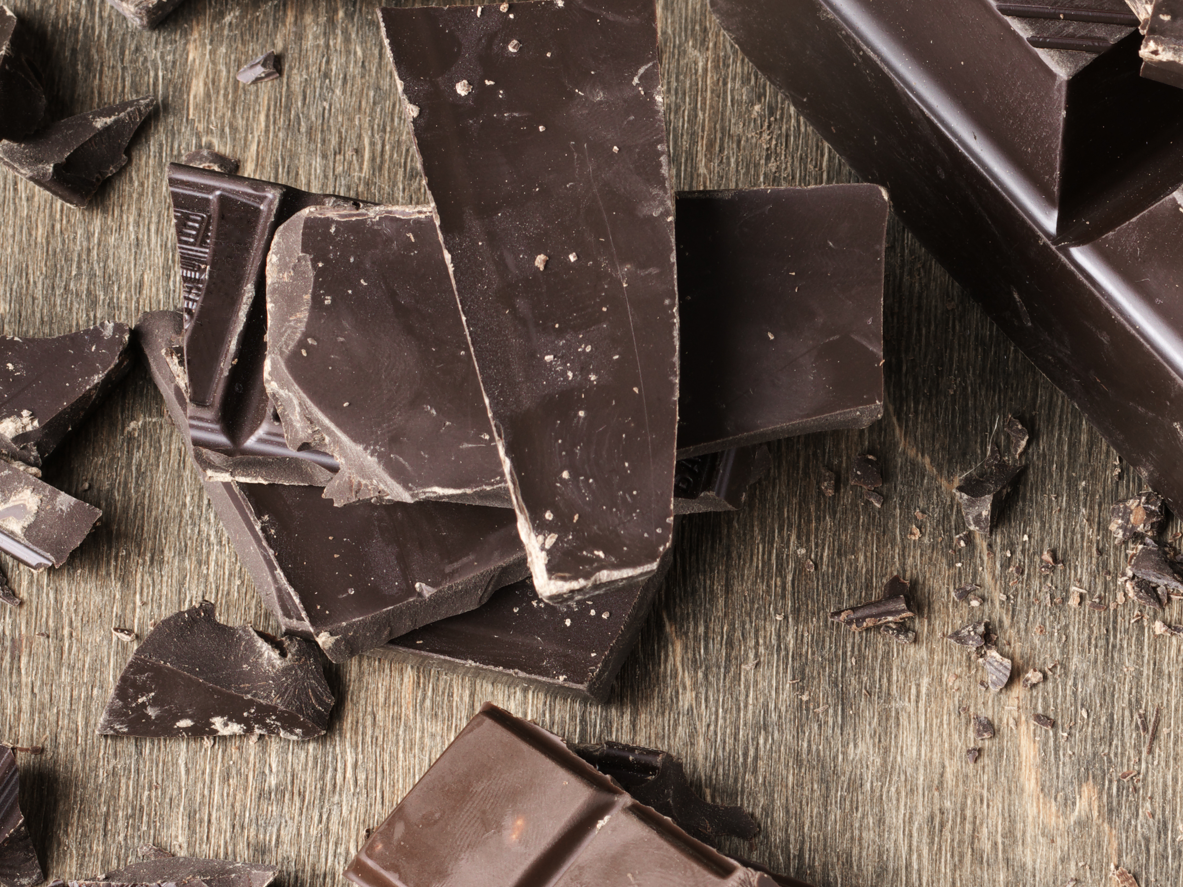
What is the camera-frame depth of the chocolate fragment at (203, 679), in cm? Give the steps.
Edges: (108, 703), (334, 706)
Physical size across the view ≈ 2.2 cm
Size in the image = √((334 - 108)² + (706 - 703)²) = 226 px
Focal length ≈ 5740 px
Distance = focal length · physical size / size in the image = 5740 · 2.2 / 226 = 55.9 cm
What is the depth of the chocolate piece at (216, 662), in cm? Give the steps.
Edges: (108, 700), (334, 703)
Physical size across the view ≈ 2.2 cm
Size in the image = √((334 - 108)² + (703 - 700)²) = 226 px
Distance = focal length · physical size / size in the image = 5740 · 2.2 / 226 = 55.9 cm
